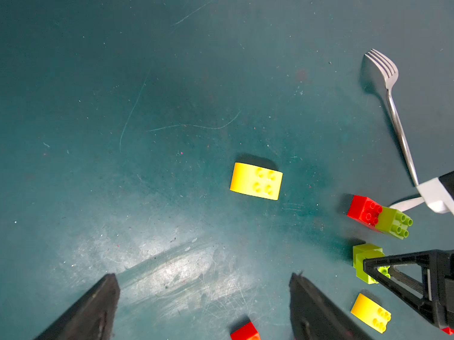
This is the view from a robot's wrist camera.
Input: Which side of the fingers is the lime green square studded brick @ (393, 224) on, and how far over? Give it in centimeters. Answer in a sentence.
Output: The TCP must translate sideways to align with the lime green square studded brick @ (393, 224), by 25.1 cm to the right.
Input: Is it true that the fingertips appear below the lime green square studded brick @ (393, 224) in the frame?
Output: Yes.
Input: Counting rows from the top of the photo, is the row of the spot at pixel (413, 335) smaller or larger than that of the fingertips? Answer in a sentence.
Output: The row number is larger for the spot at pixel (413, 335).
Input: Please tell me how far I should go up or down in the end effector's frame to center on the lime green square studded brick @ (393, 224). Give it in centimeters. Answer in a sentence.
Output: For the arm to point straight at the lime green square studded brick @ (393, 224), its up/down shift in the gripper frame is 8.9 cm down.
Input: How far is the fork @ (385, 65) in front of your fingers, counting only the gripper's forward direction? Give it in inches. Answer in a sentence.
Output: Along the gripper's pointing direction, the fork @ (385, 65) lies ahead of the fingertips by 10.0 in.
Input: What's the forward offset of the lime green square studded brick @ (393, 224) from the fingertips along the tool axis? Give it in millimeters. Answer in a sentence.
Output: Depth-wise, along the approach, the lime green square studded brick @ (393, 224) lies in front of the fingers by 149 mm.
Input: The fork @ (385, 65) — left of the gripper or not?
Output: No
